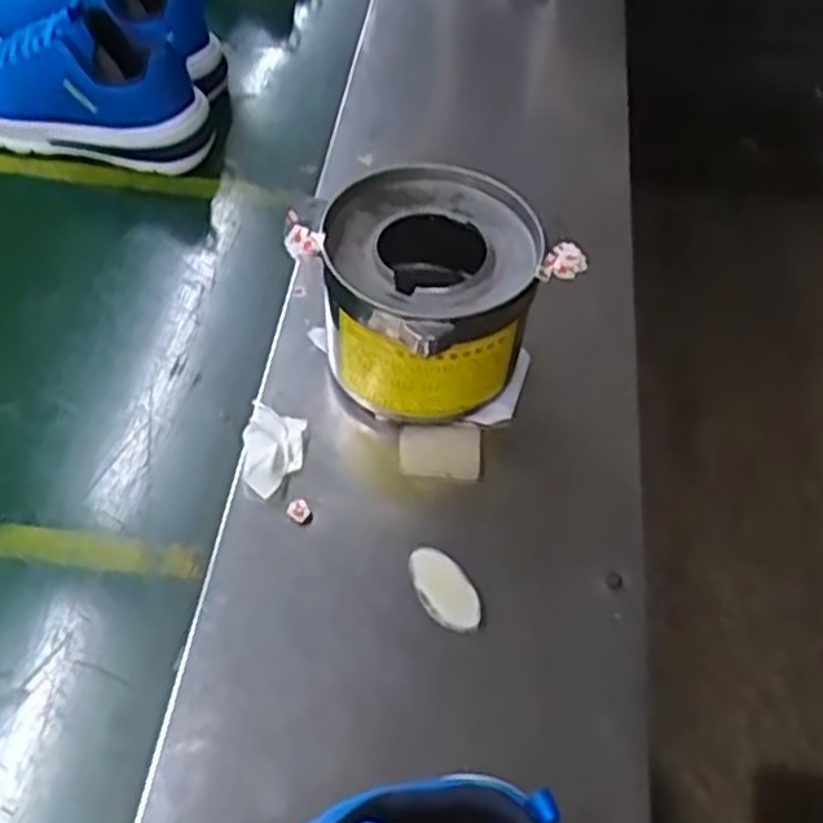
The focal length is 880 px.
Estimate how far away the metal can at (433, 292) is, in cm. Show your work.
Edge pixels: (430, 164), (430, 423)
Real size: about 17.8 cm
Size in pixels = 423 - 164 = 259 px
Depth = focal length * real size / size in pixels = 880 * 17.8 / 259 = 60.5 cm
